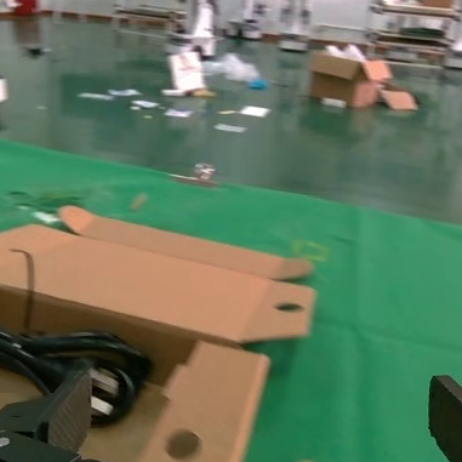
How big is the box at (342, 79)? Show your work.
Actual size ≈ 57.1 cm
Opposite edges: (311, 75), (378, 85)
Apparent size = √((378 − 311)² + (85 − 75)²) = 68 px
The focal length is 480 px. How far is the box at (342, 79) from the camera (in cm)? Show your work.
Distance = focal length × actual size / apparent size = 480 × 57.1 / 68 = 403.1 cm
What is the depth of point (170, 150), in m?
2.90
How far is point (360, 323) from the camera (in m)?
0.46
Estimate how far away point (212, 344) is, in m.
0.34
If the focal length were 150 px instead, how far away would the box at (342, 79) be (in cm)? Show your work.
Distance = focal length × actual size / apparent size = 150 × 57.1 / 68 = 126.0 cm
